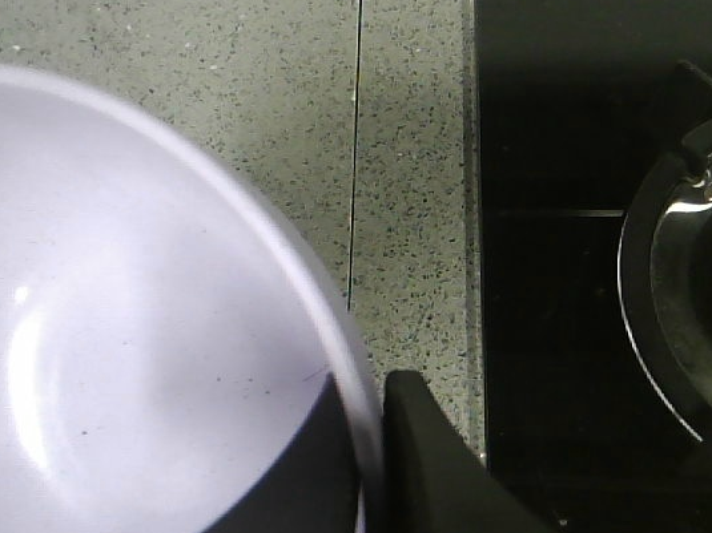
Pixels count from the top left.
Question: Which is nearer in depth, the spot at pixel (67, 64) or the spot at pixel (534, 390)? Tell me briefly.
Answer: the spot at pixel (534, 390)

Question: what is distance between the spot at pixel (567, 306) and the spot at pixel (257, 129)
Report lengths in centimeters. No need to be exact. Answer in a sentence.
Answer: They're about 17 cm apart.

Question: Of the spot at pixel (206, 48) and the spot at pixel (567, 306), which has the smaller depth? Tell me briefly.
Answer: Looks like the spot at pixel (567, 306).

